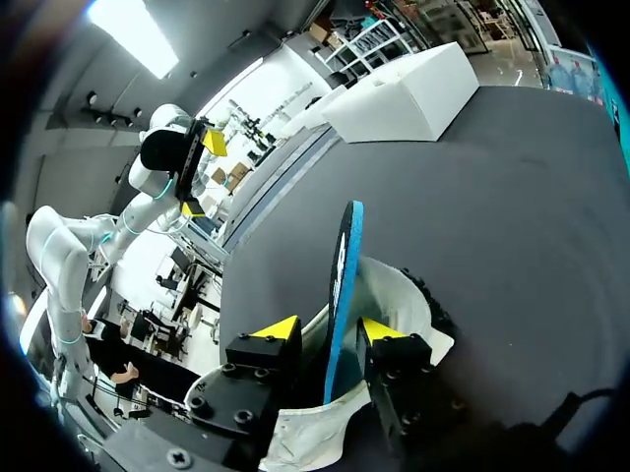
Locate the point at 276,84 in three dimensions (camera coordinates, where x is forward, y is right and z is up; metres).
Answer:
(3.542, -1.211, 3.567)

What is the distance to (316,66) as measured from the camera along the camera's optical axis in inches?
137.50

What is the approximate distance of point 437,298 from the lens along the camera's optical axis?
0.187 meters

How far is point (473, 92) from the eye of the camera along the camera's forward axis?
0.318m

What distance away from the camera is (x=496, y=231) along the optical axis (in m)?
0.172

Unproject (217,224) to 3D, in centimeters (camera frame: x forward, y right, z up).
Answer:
(302.7, -184.9, 28.5)

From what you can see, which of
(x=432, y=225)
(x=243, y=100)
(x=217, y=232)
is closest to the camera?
(x=432, y=225)

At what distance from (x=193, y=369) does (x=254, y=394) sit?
3.751 meters

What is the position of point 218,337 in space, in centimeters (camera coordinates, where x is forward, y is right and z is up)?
(218.4, -144.6, -123.9)

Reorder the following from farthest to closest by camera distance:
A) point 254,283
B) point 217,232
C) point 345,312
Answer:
1. point 217,232
2. point 254,283
3. point 345,312

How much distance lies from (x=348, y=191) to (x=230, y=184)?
166.24 inches

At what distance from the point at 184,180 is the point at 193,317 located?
2609 mm

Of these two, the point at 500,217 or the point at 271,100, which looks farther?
the point at 271,100

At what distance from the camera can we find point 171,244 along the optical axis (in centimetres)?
394.2

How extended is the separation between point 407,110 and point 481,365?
0.399m

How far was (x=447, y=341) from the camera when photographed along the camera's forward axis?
14.5cm

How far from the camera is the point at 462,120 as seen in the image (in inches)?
11.98

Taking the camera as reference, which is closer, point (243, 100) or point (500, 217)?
point (500, 217)

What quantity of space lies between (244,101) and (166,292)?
5.040m

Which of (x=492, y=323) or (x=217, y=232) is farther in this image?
(x=217, y=232)

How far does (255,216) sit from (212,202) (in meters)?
3.668

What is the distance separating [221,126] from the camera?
1166mm

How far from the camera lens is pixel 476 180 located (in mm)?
222
